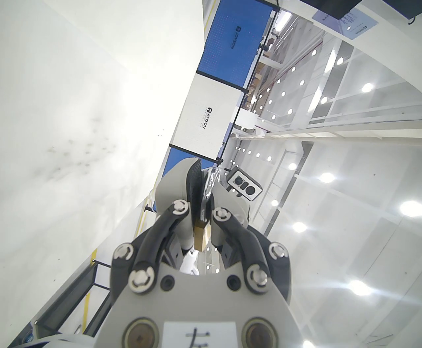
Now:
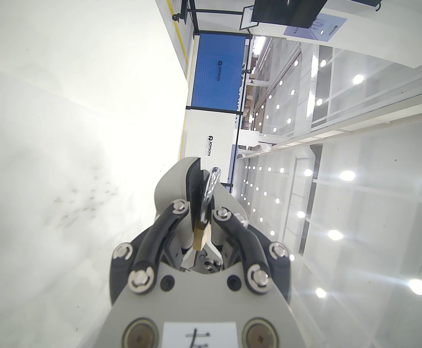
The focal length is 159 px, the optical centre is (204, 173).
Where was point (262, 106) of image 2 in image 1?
[268, 90]
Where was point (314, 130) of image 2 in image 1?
[311, 127]
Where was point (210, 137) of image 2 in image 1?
[209, 109]
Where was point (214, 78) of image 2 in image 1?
[227, 45]
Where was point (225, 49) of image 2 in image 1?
[247, 14]
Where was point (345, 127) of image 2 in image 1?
[340, 132]
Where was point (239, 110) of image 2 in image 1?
[245, 87]
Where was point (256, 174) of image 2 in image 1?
[244, 157]
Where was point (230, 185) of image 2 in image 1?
[218, 162]
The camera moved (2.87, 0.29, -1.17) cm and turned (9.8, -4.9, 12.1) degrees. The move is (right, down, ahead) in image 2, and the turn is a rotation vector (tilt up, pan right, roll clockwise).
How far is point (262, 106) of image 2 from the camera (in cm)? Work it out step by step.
Same point in image 1: (268, 90)
Lens distortion: small
Without the rotation = (268, 90) rotated by (-9.8, 4.9, -12.1) degrees = (263, 108)
Parallax in y = 108 - 106 = 2 px, too small to triangulate
Estimated depth ≈ 857.7 cm
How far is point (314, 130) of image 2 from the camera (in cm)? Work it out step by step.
Same point in image 1: (311, 127)
Lens distortion: small
Without the rotation = (311, 127) rotated by (-9.8, 4.9, -12.1) degrees = (317, 131)
Parallax in x = 317 - 314 = 3 px, too small to triangulate
Estimated depth ≈ 644.3 cm
